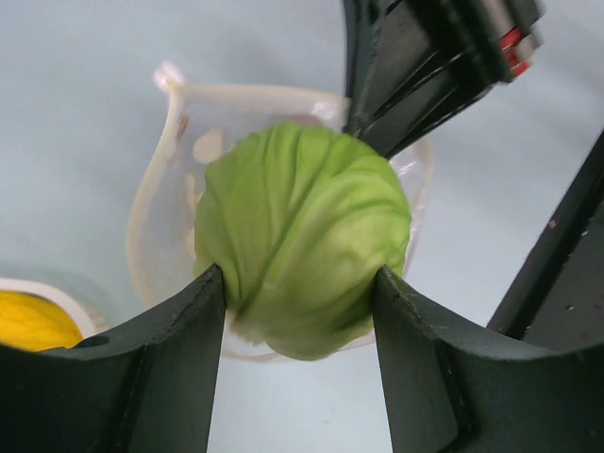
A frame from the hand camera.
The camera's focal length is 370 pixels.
Estimate the camera's range to the food @ (x=303, y=209). Reply in plain English. Answer: The food @ (x=303, y=209) sits about 12.7 cm away.
Estimate the food @ (x=303, y=209)'s real width, not how big it looks in the image. Reply in plain English. Answer: Just about 8.0 cm.
